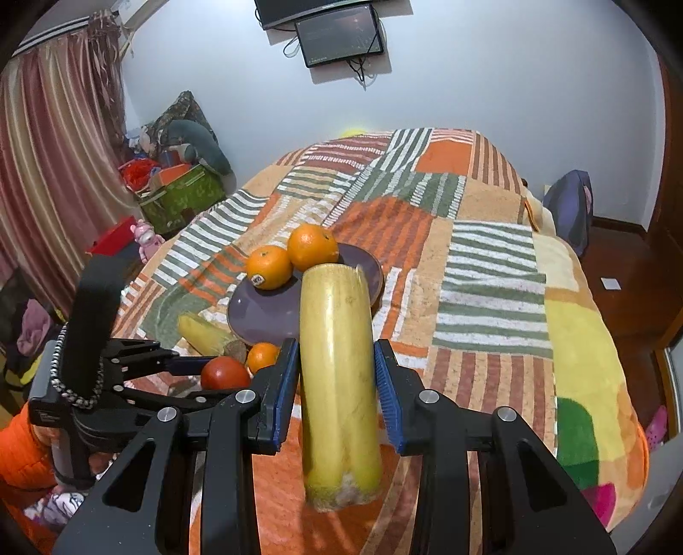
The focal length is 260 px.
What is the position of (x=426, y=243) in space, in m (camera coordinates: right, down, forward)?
(0.121, -0.052, 0.329)

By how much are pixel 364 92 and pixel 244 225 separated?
1052mm

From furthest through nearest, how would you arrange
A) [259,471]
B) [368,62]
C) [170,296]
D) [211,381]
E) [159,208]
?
[159,208] > [368,62] > [170,296] > [211,381] > [259,471]

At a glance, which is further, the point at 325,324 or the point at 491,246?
the point at 491,246

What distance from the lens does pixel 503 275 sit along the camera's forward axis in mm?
269

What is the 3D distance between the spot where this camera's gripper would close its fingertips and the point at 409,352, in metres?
0.122

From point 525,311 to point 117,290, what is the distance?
0.337 m

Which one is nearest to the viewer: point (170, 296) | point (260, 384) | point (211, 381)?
point (260, 384)

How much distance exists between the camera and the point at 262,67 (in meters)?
1.046

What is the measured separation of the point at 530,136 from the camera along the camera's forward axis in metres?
0.914

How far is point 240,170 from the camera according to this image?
61.66 inches

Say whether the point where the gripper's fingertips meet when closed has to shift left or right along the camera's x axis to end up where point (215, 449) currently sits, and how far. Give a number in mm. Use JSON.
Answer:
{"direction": "left", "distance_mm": 32}

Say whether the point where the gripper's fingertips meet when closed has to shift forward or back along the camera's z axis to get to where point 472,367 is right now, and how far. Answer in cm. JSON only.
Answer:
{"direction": "forward", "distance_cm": 6.5}

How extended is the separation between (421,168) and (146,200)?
5.384 feet

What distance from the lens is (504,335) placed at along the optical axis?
215mm

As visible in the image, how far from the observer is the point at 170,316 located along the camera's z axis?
33.8 cm

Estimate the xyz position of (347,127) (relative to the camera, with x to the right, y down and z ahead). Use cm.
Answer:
(7.0, -82.2, 122.2)

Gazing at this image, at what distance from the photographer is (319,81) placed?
3.505 ft

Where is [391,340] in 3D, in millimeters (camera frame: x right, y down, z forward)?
(55, 55, 245)

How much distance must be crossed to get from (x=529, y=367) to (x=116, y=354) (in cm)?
34.9

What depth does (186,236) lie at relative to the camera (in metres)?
0.472

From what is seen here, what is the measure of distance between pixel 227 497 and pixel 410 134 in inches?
30.01

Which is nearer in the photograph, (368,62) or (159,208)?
(368,62)

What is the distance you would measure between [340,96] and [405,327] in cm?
131.1

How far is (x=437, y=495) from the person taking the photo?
4.1 cm

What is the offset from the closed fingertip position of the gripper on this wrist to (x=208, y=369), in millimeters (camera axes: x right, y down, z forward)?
(-107, 36, 66)

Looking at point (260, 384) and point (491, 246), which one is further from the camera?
point (491, 246)
